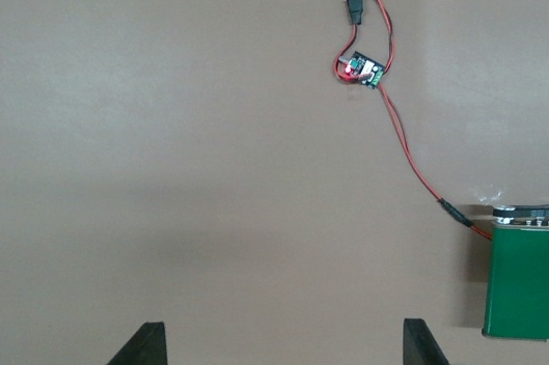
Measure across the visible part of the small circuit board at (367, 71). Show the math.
Real size: about 4.8 cm
Edge pixels: (349, 61), (379, 78)
Apparent size = sqrt((379 - 349)^2 + (78 - 61)^2) = 34 px
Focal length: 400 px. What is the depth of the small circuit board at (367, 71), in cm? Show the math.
Depth = focal length * real size / apparent size = 400 * 4.8 / 34 = 56.5 cm
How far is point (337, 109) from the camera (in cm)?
57.6
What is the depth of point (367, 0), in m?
0.556
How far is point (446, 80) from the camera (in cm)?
56.6
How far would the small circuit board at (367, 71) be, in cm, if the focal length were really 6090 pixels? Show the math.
Depth = focal length * real size / apparent size = 6090 * 4.8 / 34 = 859.8 cm
